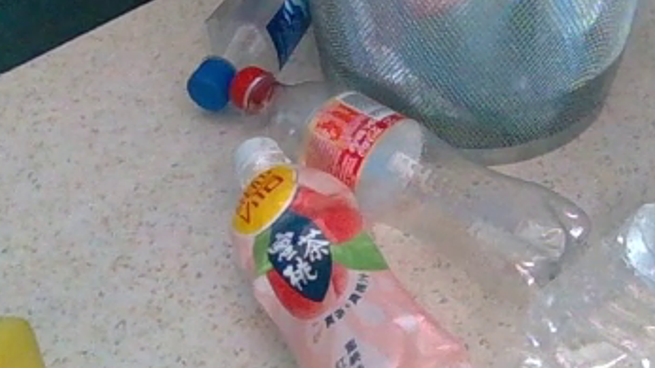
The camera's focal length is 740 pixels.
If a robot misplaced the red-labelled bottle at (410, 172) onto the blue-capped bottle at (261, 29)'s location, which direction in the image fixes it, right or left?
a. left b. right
b
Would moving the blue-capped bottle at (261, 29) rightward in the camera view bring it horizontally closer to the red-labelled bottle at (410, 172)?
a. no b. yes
b
